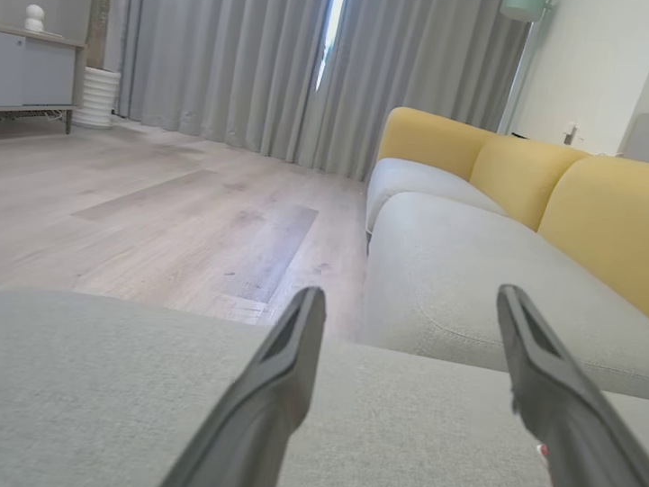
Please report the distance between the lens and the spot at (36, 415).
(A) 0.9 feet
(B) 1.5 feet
A

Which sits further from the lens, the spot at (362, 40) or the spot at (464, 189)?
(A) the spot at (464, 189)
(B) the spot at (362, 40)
B

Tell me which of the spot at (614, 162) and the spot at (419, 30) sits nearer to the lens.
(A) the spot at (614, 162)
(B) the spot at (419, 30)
A

